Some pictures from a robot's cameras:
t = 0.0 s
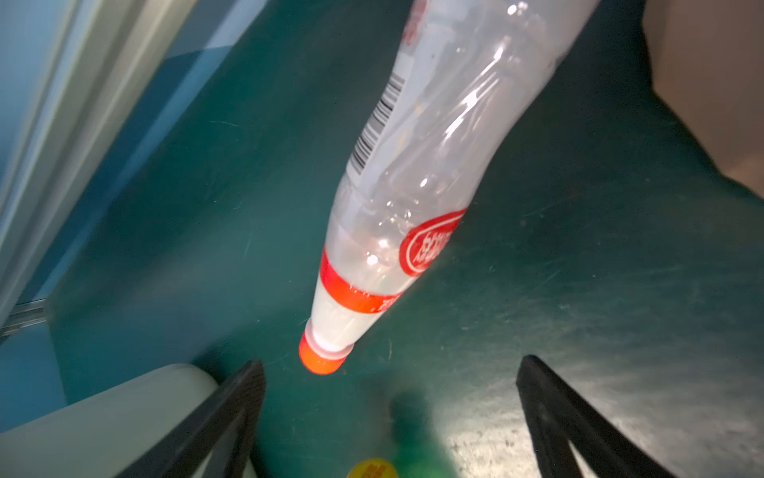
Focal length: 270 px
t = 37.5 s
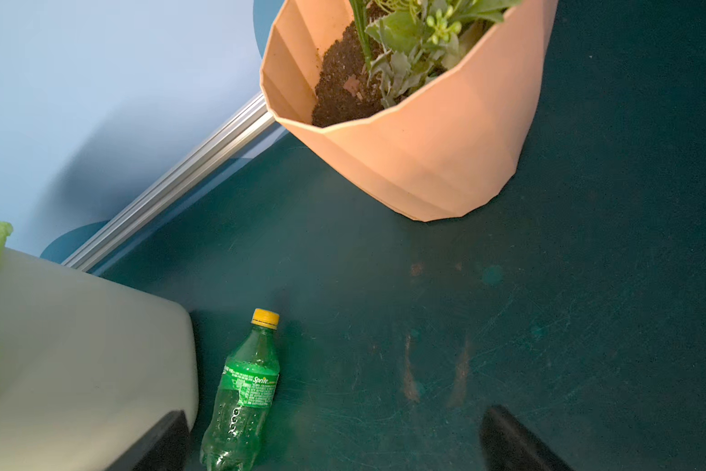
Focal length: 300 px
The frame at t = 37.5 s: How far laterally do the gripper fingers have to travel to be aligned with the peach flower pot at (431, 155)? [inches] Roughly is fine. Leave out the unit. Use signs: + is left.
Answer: -3
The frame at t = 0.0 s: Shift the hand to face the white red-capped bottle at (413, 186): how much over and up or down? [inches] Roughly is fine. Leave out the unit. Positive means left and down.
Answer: -1, -2
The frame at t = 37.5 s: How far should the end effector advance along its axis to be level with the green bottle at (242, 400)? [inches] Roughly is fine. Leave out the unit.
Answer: 6
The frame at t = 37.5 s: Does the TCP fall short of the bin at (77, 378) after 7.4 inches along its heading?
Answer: Nope.
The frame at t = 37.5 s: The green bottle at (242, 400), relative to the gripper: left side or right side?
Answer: left
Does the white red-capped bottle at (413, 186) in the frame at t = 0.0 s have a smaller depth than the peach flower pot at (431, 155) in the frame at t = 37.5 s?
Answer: Yep.
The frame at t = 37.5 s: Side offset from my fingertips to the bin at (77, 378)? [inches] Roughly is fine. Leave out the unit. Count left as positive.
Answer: 9
